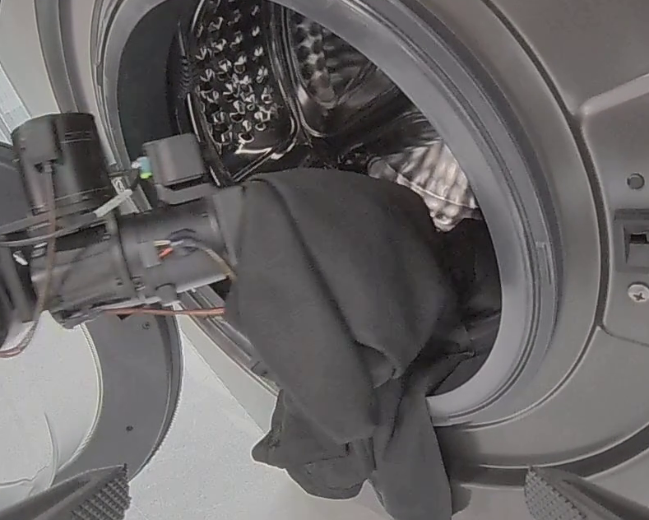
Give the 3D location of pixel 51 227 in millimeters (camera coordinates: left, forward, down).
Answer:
(148, 207, -18)

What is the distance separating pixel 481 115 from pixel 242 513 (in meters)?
0.70

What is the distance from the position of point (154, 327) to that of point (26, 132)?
235 mm

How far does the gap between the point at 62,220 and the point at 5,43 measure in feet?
0.83

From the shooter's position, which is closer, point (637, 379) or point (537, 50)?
point (537, 50)

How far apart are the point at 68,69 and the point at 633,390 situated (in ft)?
1.32

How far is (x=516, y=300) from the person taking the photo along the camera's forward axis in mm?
163

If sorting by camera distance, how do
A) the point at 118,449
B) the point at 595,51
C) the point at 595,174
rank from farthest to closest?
the point at 118,449 → the point at 595,174 → the point at 595,51

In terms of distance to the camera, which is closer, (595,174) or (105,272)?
(595,174)

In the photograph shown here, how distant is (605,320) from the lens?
14.3 centimetres

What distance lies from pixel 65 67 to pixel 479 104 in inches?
12.05

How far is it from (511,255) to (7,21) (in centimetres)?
41.2

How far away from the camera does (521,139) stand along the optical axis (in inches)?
4.82

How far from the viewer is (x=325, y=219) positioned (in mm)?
204

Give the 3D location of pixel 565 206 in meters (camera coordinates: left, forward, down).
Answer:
(-0.078, 0.128, -0.017)

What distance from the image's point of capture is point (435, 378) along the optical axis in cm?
27.0

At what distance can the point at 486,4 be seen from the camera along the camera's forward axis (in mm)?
105

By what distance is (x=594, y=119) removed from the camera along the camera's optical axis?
10.6 centimetres

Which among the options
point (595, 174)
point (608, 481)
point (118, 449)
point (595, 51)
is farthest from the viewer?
point (118, 449)

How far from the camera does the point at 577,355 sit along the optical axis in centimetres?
16.2

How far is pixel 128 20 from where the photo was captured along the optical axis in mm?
193

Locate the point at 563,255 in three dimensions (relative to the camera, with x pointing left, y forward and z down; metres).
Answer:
(-0.085, 0.140, -0.002)

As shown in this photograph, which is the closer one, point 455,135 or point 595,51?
point 595,51
